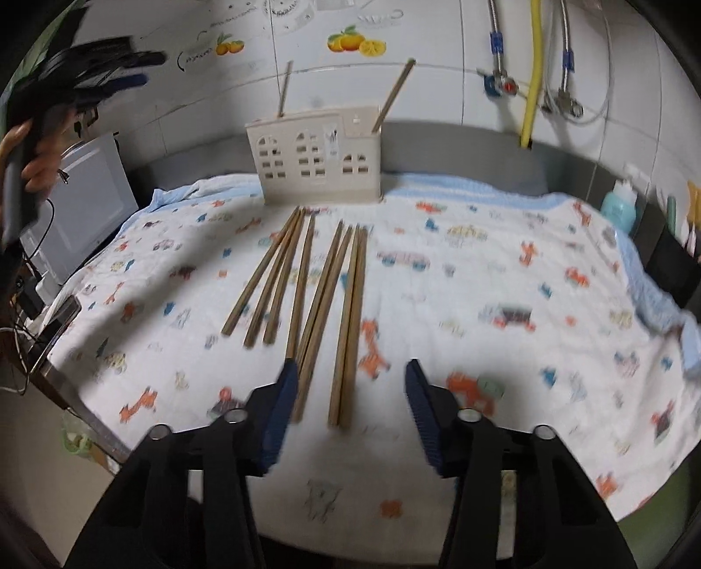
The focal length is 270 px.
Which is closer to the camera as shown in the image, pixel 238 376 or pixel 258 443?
pixel 258 443

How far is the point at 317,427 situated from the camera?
0.532 ft

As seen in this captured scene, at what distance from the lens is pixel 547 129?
1.063 ft

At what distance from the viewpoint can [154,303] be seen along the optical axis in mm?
262

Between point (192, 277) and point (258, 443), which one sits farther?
point (192, 277)

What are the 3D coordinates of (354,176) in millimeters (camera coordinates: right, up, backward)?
(7, 172, -357)

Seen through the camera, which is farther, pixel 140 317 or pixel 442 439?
pixel 140 317

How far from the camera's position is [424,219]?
340 millimetres

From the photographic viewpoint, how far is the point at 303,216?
364mm

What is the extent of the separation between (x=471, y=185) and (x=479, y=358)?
0.36 meters

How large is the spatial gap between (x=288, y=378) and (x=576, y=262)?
1.209ft

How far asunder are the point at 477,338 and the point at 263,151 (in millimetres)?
365

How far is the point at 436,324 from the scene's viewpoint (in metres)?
0.21

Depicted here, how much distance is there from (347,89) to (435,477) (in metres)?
0.53

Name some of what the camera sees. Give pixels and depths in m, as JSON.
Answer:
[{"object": "white cloth", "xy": [482, 280], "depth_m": 0.249}, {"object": "cream utensil holder", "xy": [316, 162], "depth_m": 0.343}, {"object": "grey counter", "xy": [460, 145], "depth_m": 0.387}]

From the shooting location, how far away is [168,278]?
0.29m

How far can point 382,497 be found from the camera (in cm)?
12.5

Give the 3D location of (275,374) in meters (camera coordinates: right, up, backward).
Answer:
(-0.056, -0.058, -0.193)
